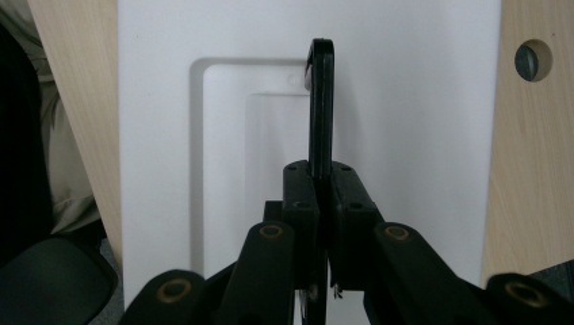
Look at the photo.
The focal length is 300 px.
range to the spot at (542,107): 354mm
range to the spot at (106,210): 303mm
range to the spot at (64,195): 383mm
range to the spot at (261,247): 66mm
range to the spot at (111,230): 304mm
